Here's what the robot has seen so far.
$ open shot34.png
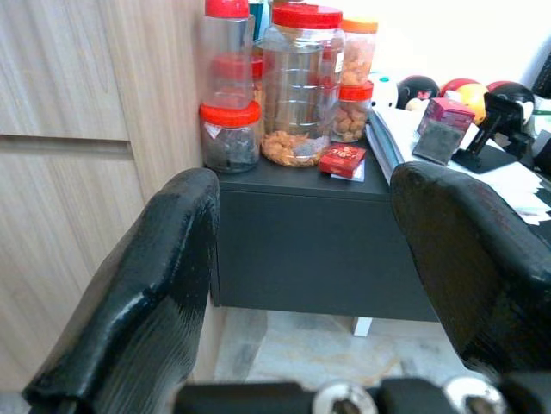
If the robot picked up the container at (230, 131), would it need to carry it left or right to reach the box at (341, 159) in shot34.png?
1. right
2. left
1
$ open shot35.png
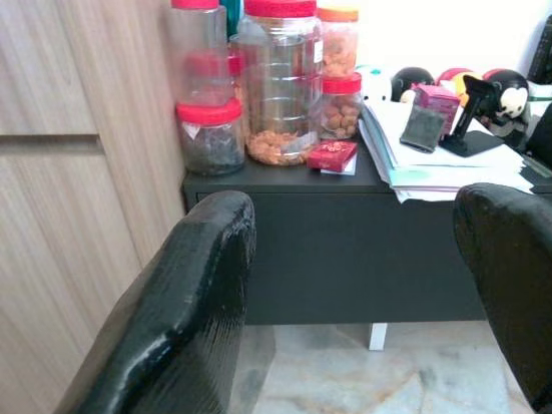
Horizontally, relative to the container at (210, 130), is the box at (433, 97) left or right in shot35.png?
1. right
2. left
1
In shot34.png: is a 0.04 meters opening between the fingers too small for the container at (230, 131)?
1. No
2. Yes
2
